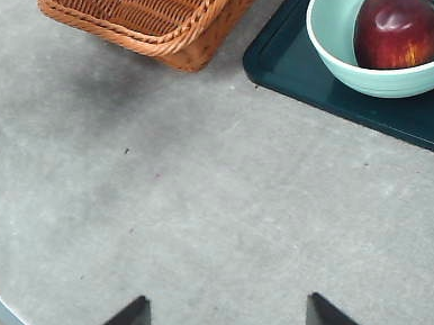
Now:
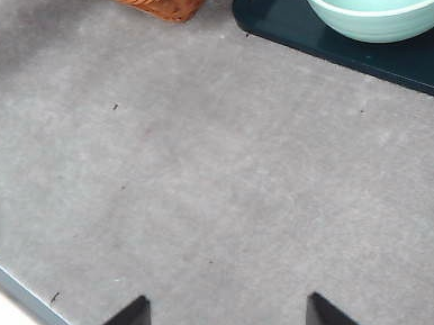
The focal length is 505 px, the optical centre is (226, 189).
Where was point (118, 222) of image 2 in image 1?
[125, 264]
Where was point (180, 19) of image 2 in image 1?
[192, 69]
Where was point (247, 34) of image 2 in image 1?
[257, 86]
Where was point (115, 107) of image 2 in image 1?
[126, 151]
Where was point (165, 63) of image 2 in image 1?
[177, 110]
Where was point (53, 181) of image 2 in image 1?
[62, 222]
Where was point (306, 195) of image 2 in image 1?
[311, 244]
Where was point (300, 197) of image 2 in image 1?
[305, 246]
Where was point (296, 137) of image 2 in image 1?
[302, 187]
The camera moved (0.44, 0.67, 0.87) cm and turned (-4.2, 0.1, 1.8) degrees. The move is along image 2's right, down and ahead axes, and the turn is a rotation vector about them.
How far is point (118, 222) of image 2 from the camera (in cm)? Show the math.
In image 1: (125, 264)
Lens distortion: small
With the camera's turn undone = (125, 264) rotated by (4.2, -0.1, -1.8) degrees = (127, 230)
Disparity in x = 127 - 118 = 9 px, too small to triangulate
Depth by eye ≈ 37.0 cm
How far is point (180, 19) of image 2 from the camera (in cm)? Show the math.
In image 1: (192, 69)
Lens distortion: small
With the camera's turn undone = (192, 69) rotated by (4.2, -0.1, -1.8) degrees = (186, 30)
Disparity in y = 30 - 19 = 11 px
Pixels from centre = 30 - 189 = -159 px
Depth = (focal length * move down - pixels from centre * move ahead) / disparity = (505 * 0.67 - (-159) * 0.87) / 11 = (338.35 - (-138.33)) / 11 = 476.68 / 11 = 43.3 cm
